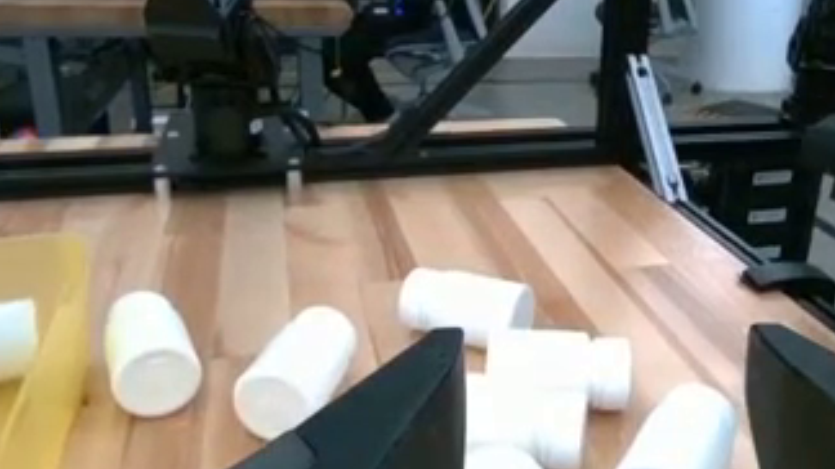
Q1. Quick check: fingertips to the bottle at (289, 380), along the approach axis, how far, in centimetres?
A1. Approximately 23.6 cm.

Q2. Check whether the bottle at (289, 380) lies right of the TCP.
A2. No.

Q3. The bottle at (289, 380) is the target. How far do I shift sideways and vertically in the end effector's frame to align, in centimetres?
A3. Left by 12.5 cm, then down by 14.4 cm.

